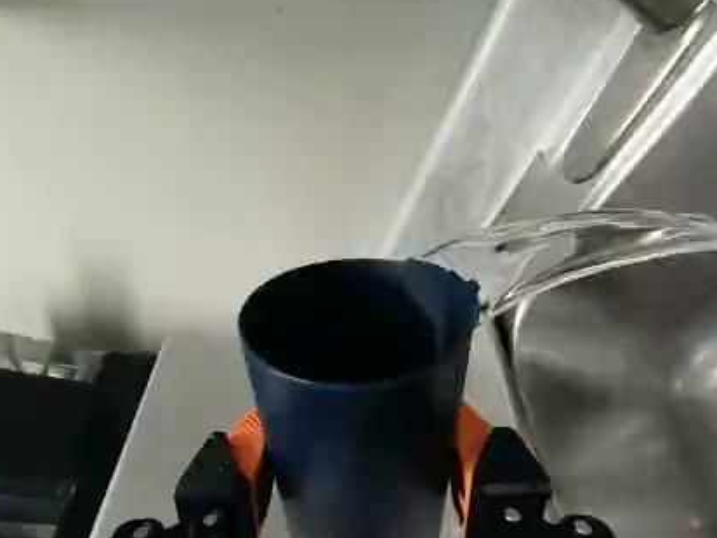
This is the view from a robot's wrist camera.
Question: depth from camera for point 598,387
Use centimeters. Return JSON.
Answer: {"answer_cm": 39.1}

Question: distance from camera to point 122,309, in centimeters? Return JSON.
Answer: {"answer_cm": 59.9}

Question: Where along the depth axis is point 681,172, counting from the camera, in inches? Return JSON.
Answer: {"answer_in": 12.1}

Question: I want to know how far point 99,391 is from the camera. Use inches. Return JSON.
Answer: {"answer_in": 18.2}

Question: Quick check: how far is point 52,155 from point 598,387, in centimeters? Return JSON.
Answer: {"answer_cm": 60.9}

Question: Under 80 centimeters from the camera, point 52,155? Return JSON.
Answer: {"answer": true}

